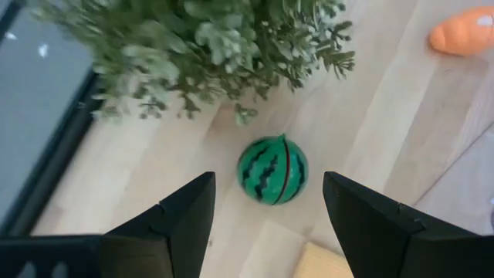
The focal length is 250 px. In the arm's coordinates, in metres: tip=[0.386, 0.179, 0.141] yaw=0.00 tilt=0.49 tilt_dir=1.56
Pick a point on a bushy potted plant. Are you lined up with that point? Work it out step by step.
Bushy potted plant: at (201, 49)
Going straight down, the gripper lands at: (262, 181)
Offset right in the picture ≈ -0.031 m
Offset up in the picture ≈ 0.063 m
Picture right, in the arm's axes = (cos(yaw), sin(yaw)) = (cos(0.00), sin(0.00)) = (1.000, 0.000)
Picture up, in the arm's axes = (-sin(yaw), cos(yaw)) = (0.000, 1.000)
Move = offset right × picture right + offset up × picture up = -0.031 × (1.000, 0.000) + 0.063 × (0.000, 1.000) = (-0.031, 0.063) m
Goal = tip + move = (0.386, 0.179) + (-0.031, 0.063) = (0.355, 0.242) m
Distance to move = √((-0.031)² + 0.063²) = 0.070 m
Lined up (within 0.02 m)? 0.070 ≥ 0.02, so no
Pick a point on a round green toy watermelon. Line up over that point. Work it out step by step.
Round green toy watermelon: at (272, 170)
Going straight down, the gripper lands at: (262, 181)
Offset right in the picture ≈ 0.008 m
Offset up in the picture ≈ 0.009 m
Picture right, in the arm's axes = (cos(yaw), sin(yaw)) = (cos(0.00), sin(0.00)) = (1.000, 0.000)
Picture up, in the arm's axes = (-sin(yaw), cos(yaw)) = (0.000, 1.000)
Move = offset right × picture right + offset up × picture up = 0.008 × (1.000, 0.000) + 0.009 × (0.000, 1.000) = (0.008, 0.009) m
Goal = tip + move = (0.386, 0.179) + (0.008, 0.009) = (0.394, 0.188) m
Distance to move = √(0.008² + 0.009²) = 0.012 m
Lined up to begin with (within 0.02 m)? 0.012 < 0.02, so yes
